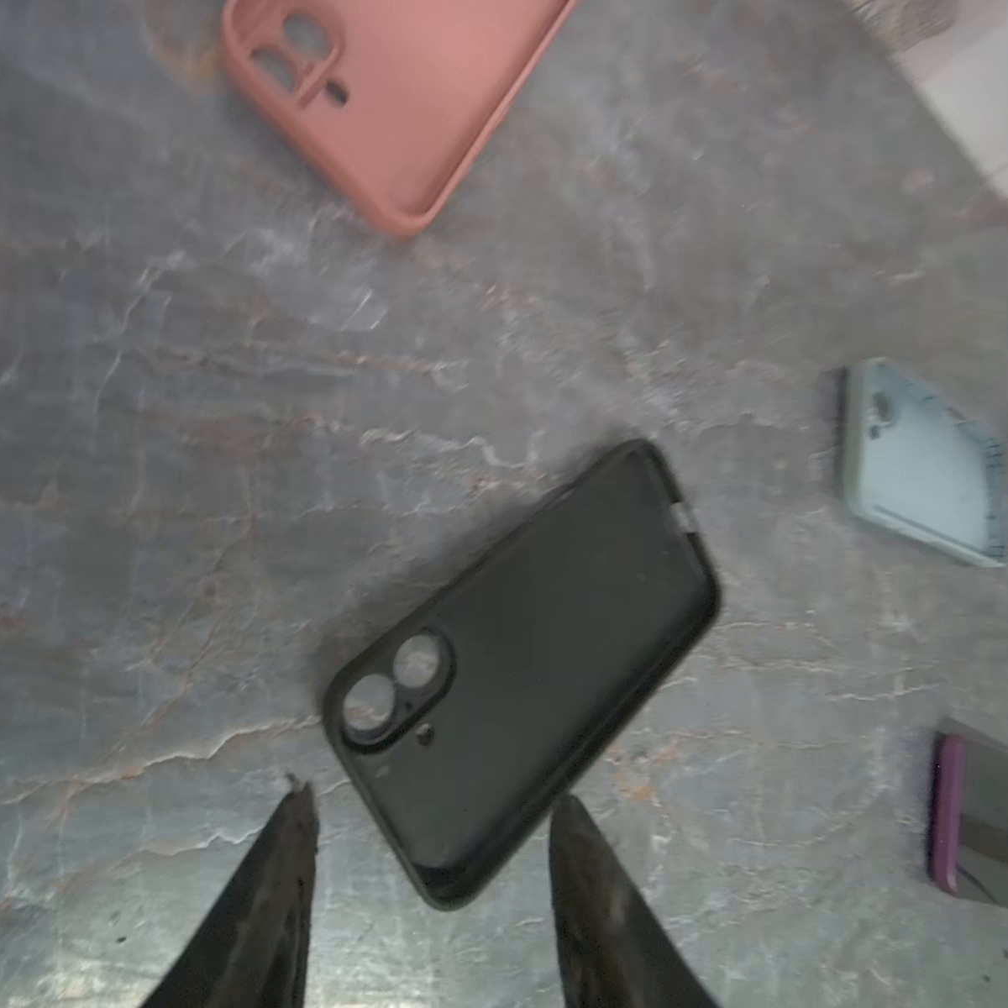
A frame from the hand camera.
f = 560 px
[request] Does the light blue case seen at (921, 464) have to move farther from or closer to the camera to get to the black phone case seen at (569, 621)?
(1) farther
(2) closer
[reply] (2) closer
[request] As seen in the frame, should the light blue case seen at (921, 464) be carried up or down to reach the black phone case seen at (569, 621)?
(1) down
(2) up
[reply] (1) down
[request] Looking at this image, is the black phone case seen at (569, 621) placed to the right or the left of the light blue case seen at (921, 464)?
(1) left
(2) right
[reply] (1) left
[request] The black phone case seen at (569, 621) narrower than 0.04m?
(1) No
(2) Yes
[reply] (1) No
